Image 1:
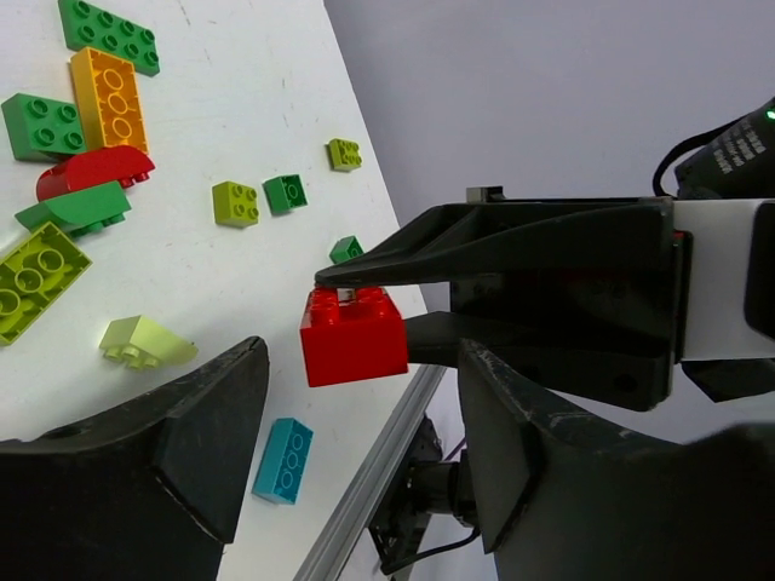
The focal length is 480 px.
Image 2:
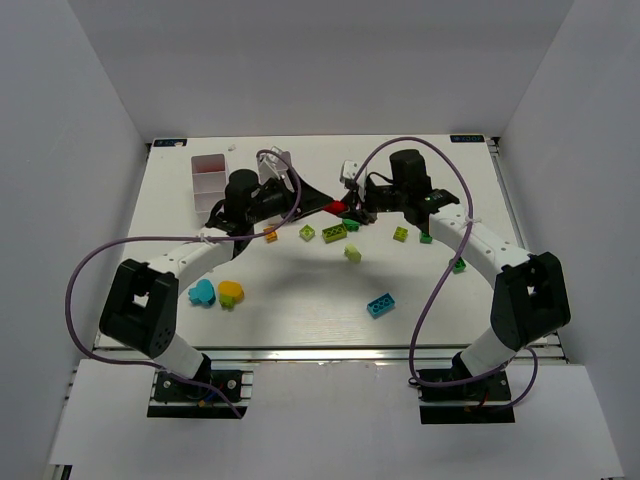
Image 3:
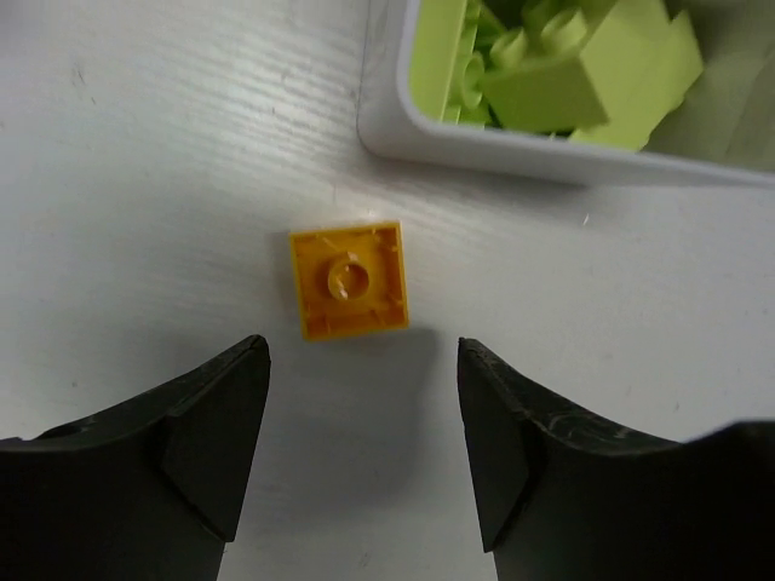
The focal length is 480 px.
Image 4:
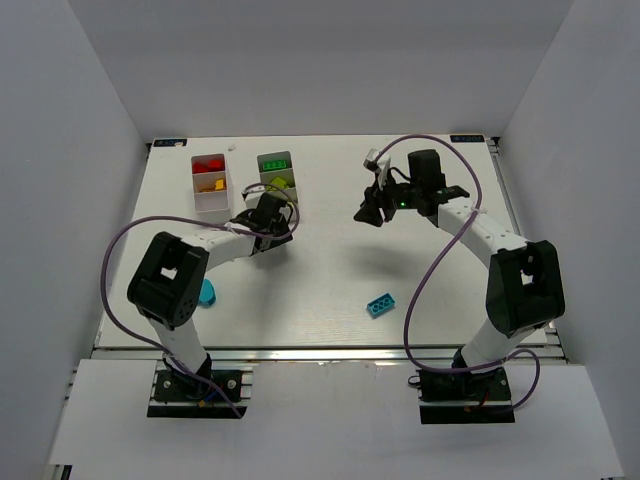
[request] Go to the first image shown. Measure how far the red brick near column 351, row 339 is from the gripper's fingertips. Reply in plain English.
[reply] The distance separating the red brick near column 351, row 339 from the fingertips is 0.005 meters.
